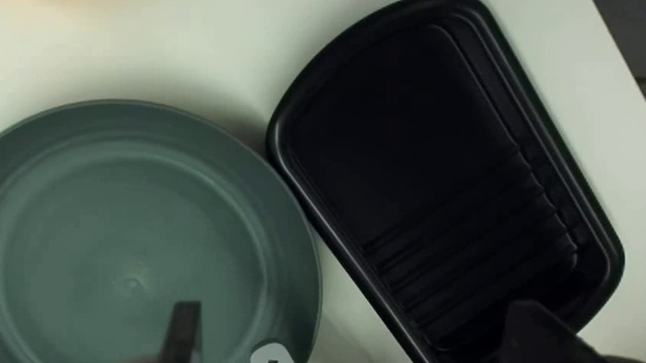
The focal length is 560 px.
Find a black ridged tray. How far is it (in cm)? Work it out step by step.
Position in the image: (416, 138)
Opposite edges: (336, 256), (553, 125)
Size in the image = √((553 - 336)² + (256 - 125)²) = 253 px
Physical size ≈ 15.3 cm
Distance from the camera = focal length · physical size / size in the image = 560 · 15.3 / 253 = 33.9 cm
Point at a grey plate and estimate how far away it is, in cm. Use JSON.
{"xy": [117, 222], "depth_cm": 37.4}
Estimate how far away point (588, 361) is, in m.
0.125
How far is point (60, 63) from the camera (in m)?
0.349
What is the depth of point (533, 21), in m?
0.350
